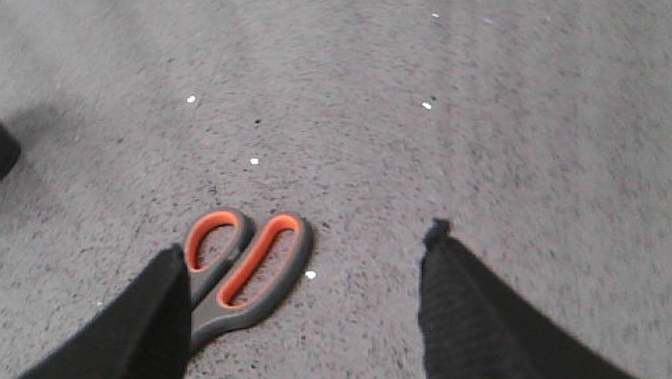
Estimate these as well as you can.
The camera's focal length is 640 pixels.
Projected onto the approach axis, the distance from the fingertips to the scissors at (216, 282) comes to 20 cm.
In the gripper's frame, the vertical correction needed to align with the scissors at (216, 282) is 14 cm down.
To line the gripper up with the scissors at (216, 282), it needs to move 5 cm to the left.
